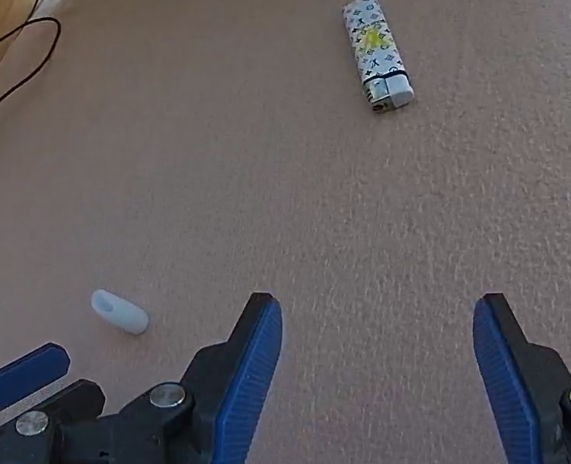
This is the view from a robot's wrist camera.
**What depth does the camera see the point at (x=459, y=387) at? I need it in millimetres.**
The camera sees the point at (x=459, y=387) at a depth of 168 millimeters.

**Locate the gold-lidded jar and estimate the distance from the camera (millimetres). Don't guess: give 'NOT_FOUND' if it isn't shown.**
NOT_FOUND

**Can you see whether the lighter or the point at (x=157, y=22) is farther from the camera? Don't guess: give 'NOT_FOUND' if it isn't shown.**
Of the lighter and the point at (x=157, y=22), the more distant from the viewpoint is the point at (x=157, y=22).

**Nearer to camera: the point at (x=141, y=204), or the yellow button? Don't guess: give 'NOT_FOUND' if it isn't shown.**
NOT_FOUND

